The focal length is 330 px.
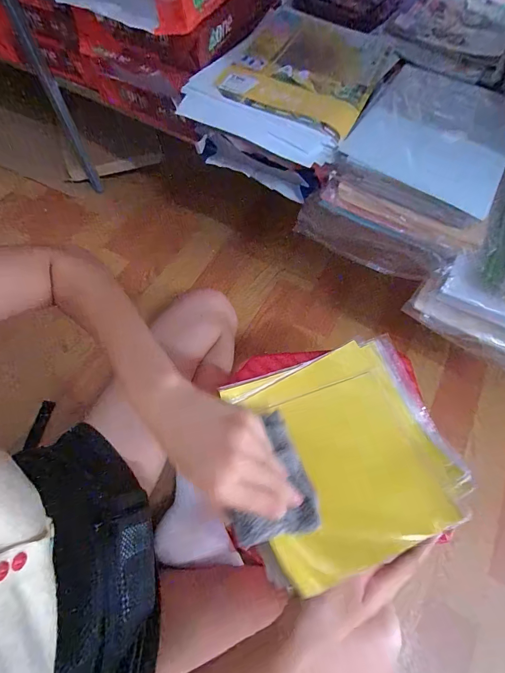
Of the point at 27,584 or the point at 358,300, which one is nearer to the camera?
the point at 27,584

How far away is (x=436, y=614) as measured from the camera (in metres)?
0.532

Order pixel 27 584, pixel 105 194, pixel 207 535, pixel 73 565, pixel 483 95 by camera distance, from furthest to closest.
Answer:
1. pixel 105 194
2. pixel 483 95
3. pixel 207 535
4. pixel 73 565
5. pixel 27 584

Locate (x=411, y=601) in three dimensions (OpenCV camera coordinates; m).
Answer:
(0.254, 0.423, 0.525)

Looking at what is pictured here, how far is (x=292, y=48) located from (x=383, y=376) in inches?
20.09

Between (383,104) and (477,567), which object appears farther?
(477,567)

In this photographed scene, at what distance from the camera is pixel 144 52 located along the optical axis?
0.480m

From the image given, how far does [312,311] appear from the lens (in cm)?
74.3

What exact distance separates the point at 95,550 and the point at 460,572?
59.0cm

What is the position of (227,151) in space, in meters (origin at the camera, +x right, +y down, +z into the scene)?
(-0.039, -0.292, 0.519)

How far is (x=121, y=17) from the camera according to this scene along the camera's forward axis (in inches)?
17.96

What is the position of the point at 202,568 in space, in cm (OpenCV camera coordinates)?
(-7.5, 34.7, 49.1)

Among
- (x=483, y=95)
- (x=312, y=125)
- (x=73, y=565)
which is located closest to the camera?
(x=73, y=565)

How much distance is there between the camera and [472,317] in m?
0.489

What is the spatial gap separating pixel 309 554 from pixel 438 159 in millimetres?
559

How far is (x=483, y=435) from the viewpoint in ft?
2.123

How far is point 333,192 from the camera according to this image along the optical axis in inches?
18.33

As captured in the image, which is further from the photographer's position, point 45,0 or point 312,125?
point 45,0

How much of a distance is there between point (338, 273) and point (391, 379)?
1.286ft

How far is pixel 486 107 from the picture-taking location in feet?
1.783

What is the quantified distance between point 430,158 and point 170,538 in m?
0.694

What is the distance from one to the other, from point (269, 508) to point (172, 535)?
1.125 ft

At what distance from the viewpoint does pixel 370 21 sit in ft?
1.926
